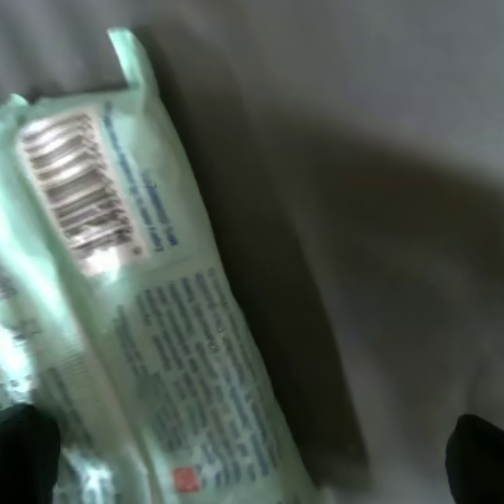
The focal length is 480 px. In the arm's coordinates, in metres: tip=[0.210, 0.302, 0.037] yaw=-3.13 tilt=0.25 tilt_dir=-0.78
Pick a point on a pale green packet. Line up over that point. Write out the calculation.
Pale green packet: at (116, 294)
Going straight down, the gripper lands at: (245, 435)
Gap right in the image ≈ -0.022 m
Gap up in the image ≈ 0.030 m
Image right, in the arm's axes = (cos(yaw), sin(yaw)) = (cos(-3.13), sin(-3.13)) = (-1.000, -0.012)
Image up, in the arm's axes = (-sin(yaw), cos(yaw)) = (0.012, -1.000)
Move = gap right × image right + gap up × image up = -0.022 × (-1.000, -0.012) + 0.030 × (0.012, -1.000) = (0.022, -0.030) m
Target = tip + move = (0.210, 0.302) + (0.022, -0.030) = (0.232, 0.272) m
Length of the move = √(0.022² + (-0.030)²) = 0.037 m
Already lined up (within 0.02 m)? 0.037 ≥ 0.02, so no
